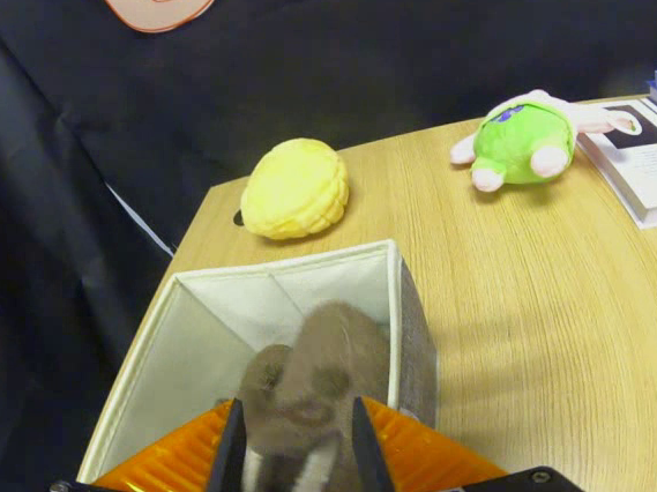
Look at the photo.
Operator: Looking at the gripper camera image, is the yellow plush narrower than 0.08 metres?
A) Yes
B) No
Robot: B
Operator: I need the yellow plush at the green plush toy. Do I move it left or right in the picture?
A) left
B) right
Robot: B
Operator: To reach the yellow plush, which is stationary, would the open storage box seen at column 192, row 326 move closer to the camera or farther from the camera?
A) closer
B) farther
Robot: B
Operator: The open storage box seen at column 192, row 326 doesn't move. Which direction in the frame, up or down, does the green plush toy have to travel to reach it?
A) up
B) down
Robot: B
Operator: For the green plush toy, the stationary target, which direction must the open storage box seen at column 192, row 326 be moved horizontally in the image?
A) left
B) right
Robot: B
